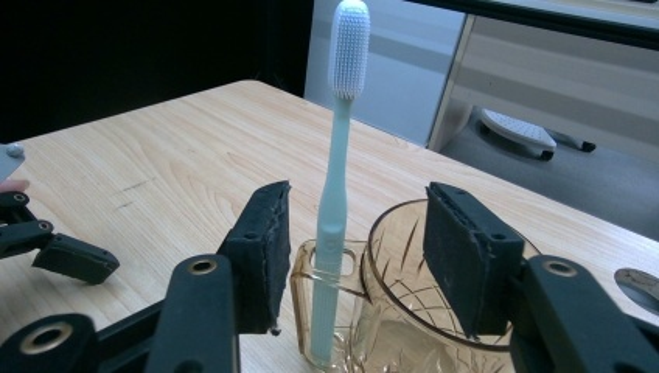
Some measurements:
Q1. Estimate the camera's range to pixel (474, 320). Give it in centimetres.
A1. About 7.5cm.

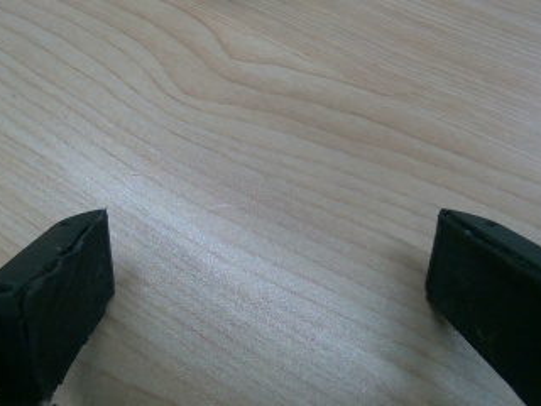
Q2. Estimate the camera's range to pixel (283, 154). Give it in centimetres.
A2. About 12.0cm.

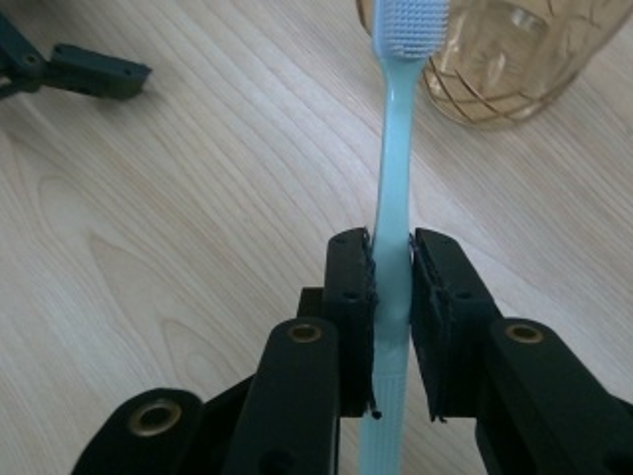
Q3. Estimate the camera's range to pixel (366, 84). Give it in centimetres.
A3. About 20.7cm.

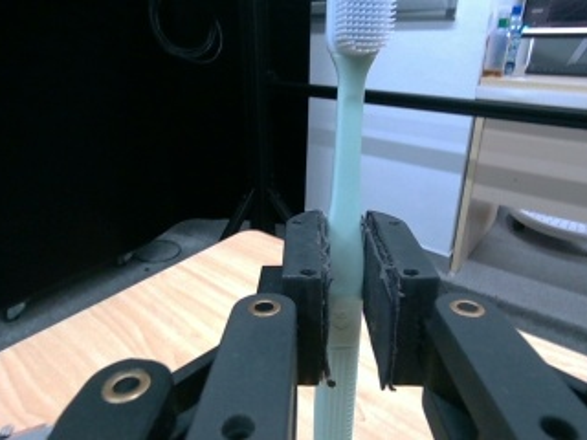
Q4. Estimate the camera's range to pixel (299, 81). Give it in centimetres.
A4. About 150.0cm.

